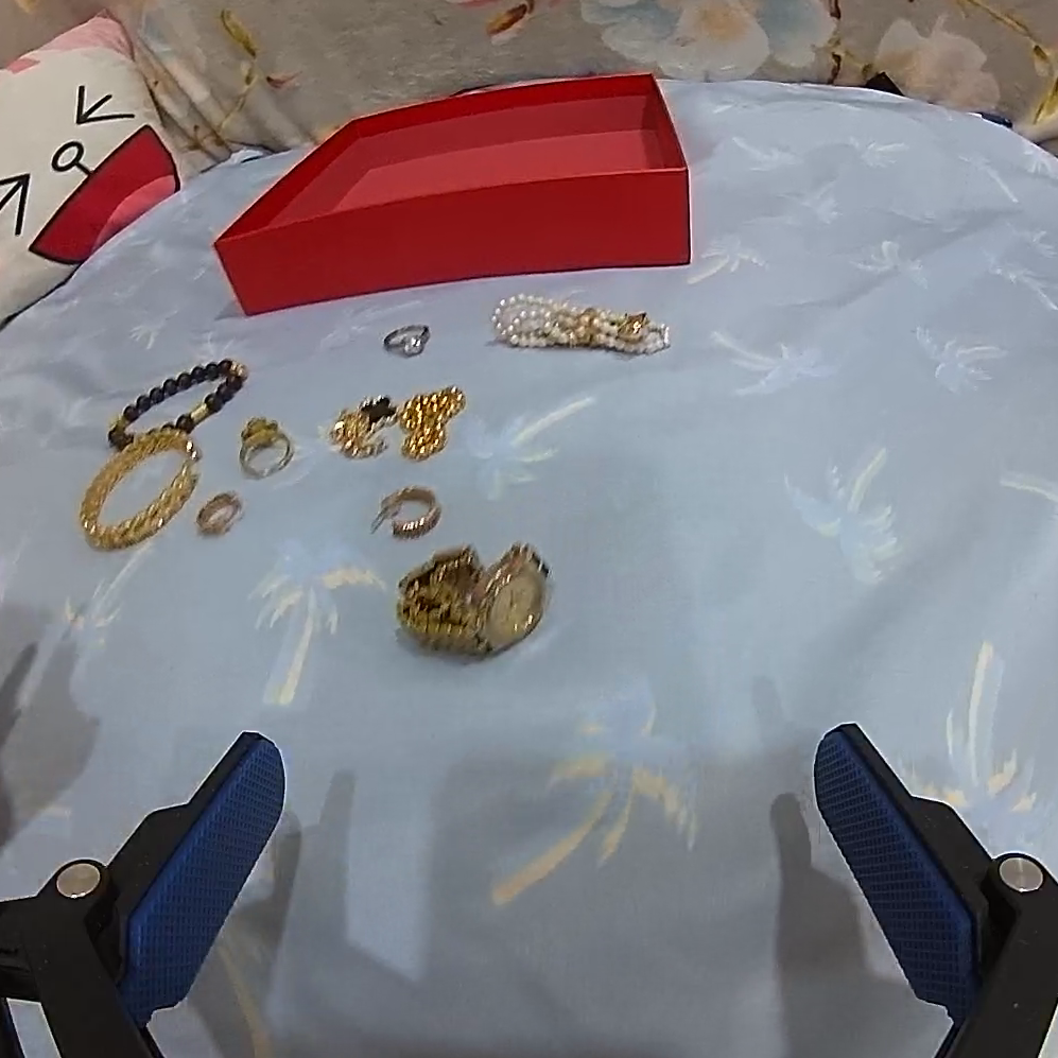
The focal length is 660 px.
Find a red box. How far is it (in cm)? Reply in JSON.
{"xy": [432, 171], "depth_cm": 42.3}
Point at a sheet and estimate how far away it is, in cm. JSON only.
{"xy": [957, 472], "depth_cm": 17.8}
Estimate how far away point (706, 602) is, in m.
0.162
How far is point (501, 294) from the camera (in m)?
0.285
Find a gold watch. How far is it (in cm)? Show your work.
Pixel: (455, 602)
Edge pixels: (396, 604), (547, 598)
Size in pixels = √((547 − 396)² + (604 − 598)²) = 151 px
Real size ≈ 3.8 cm
Distance = focal length × real size ÷ size in pixels = 660 × 3.8 ÷ 151 = 16.6 cm
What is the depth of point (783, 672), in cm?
14.6
